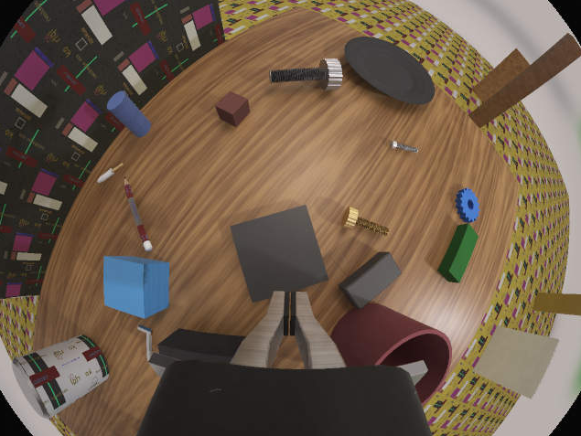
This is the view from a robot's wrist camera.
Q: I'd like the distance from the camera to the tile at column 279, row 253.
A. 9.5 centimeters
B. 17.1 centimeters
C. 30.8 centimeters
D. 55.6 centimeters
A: B.
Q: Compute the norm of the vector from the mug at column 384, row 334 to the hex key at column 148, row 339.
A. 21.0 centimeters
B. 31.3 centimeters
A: A.
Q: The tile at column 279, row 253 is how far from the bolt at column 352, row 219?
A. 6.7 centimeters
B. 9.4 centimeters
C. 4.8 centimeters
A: A.
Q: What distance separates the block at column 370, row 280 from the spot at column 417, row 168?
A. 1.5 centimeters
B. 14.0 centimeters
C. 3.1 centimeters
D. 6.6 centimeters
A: B.
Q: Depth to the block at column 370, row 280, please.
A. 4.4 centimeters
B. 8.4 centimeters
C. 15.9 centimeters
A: C.
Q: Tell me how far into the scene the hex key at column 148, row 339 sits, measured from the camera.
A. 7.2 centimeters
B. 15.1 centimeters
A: B.
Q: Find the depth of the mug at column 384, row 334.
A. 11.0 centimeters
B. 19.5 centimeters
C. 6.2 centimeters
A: A.
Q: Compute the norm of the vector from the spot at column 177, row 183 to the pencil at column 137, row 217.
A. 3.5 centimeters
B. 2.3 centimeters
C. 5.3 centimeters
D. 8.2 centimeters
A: C.
